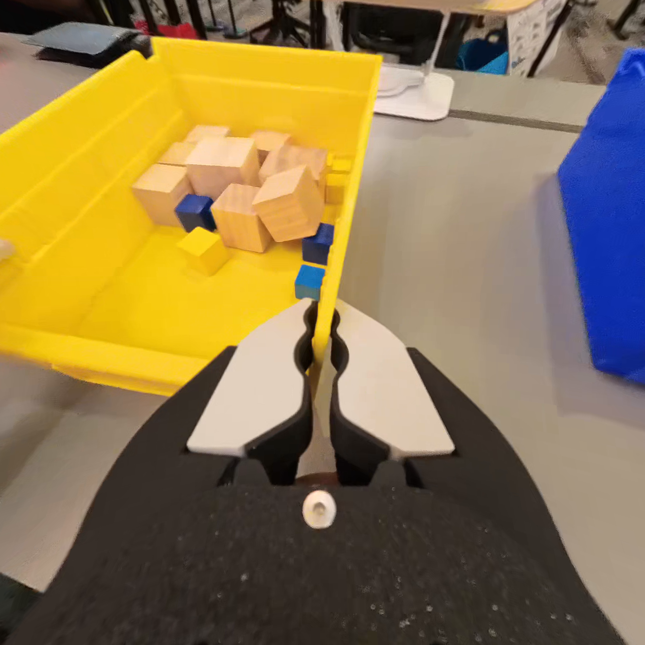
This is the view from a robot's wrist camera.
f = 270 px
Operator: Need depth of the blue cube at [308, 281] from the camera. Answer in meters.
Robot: 0.207 meters or so.
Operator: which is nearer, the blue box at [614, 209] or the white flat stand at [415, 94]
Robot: The closer one is the blue box.
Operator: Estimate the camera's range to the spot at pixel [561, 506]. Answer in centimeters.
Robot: Somewhere near 15.4 centimeters.
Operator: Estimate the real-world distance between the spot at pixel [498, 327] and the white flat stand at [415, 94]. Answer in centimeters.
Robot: Best guess: 41.6 centimeters.
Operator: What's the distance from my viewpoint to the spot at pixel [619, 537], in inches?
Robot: Depth: 5.8 inches.
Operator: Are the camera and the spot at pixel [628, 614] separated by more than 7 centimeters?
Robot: yes
